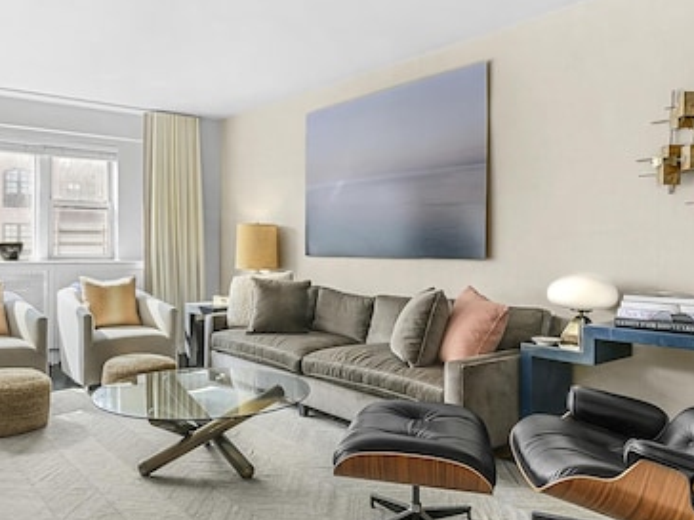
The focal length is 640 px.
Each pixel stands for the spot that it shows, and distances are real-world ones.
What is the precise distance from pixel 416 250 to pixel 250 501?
2283 mm

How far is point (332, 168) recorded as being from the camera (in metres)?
5.17

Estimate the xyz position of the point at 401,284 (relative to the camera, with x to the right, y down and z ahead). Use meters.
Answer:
(0.38, 0.18, 4.73)

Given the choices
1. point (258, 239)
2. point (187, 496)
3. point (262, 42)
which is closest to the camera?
point (187, 496)

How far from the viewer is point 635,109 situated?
3.45m

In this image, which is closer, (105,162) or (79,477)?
(79,477)

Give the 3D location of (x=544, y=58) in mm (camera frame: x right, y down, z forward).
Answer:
(1120, -1169, 3831)

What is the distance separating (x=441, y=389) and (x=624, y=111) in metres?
1.73

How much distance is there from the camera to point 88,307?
461 cm

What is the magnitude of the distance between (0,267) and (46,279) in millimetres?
409

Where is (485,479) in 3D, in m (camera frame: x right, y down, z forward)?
(0.45, 0.74, 2.23)

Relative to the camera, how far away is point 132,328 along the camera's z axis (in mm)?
4884

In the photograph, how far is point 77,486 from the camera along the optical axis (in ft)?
9.18

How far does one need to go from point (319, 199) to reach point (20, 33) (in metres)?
2.54

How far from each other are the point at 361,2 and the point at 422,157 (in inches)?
49.6

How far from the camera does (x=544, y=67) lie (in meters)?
3.83

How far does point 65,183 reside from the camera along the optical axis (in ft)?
18.9

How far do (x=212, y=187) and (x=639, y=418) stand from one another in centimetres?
481

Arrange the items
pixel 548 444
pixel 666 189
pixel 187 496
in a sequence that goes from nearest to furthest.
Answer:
pixel 548 444, pixel 187 496, pixel 666 189

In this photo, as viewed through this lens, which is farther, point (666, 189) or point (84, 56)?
point (84, 56)

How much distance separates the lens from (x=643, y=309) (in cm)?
307

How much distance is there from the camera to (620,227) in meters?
3.51

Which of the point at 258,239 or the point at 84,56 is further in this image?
the point at 258,239
